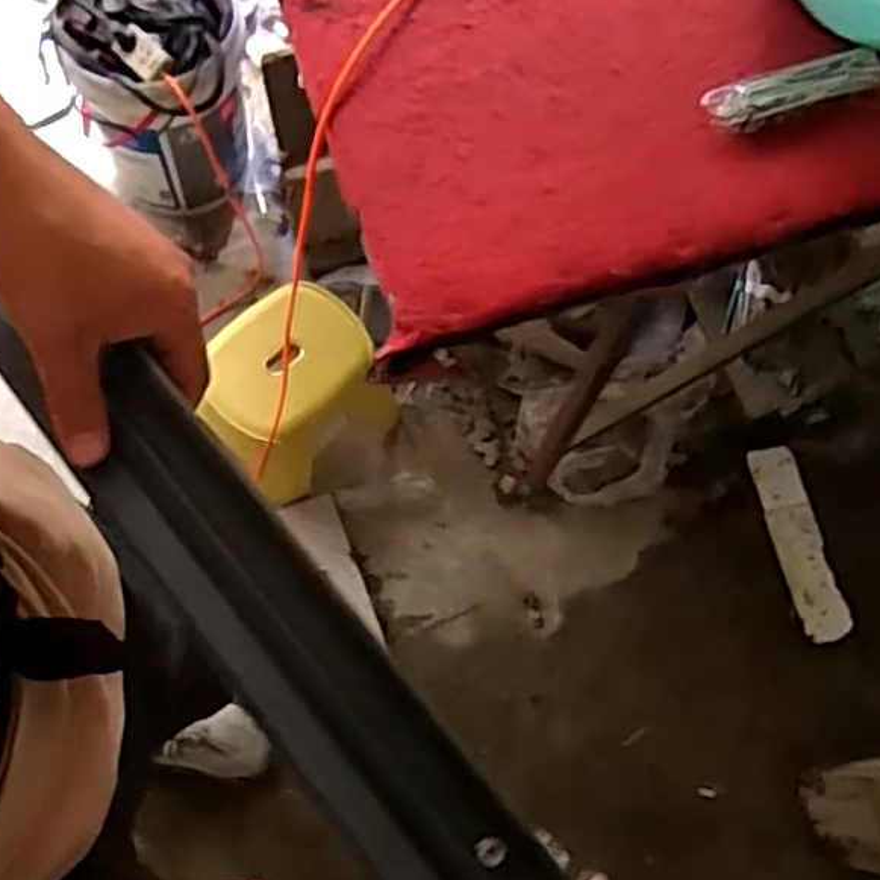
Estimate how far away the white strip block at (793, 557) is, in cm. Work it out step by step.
Endpoints: (764, 448), (835, 643)
True size ≈ 36.2 cm
Apparent size = √((835 - 764)² + (643 - 448)²) = 208 px
Focal length ≈ 890 px
Distance from the camera = focal length · true size / apparent size = 890 · 36.2 / 208 = 154.9 cm
